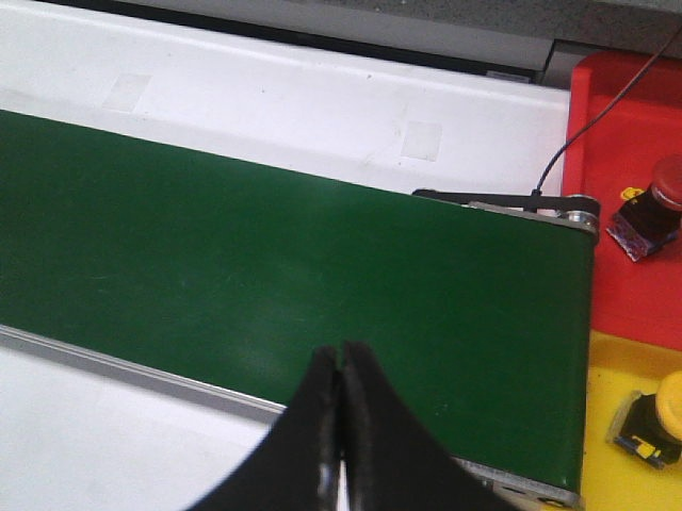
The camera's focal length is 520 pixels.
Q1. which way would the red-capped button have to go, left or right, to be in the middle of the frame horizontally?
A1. left

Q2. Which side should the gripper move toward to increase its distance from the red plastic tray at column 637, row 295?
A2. left

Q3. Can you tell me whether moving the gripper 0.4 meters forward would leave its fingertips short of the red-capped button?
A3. no

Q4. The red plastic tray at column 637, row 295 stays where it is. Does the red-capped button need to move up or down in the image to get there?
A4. down

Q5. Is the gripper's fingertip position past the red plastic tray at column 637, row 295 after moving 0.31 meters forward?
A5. yes

